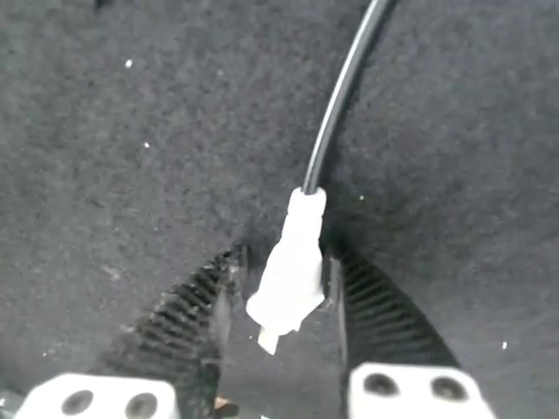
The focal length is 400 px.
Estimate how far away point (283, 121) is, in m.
0.092
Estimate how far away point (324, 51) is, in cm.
8.2
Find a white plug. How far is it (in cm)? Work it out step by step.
Location: (293, 274)
Endpoints: (268, 259), (322, 282)
Span in pixels = √((322 − 268)² + (282 − 259)²) = 59 px
Actual span ≈ 1.7 cm
Distance from the camera = focal length × actual span / span in pixels = 400 × 1.7 / 59 = 11.5 cm
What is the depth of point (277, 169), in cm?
10.0
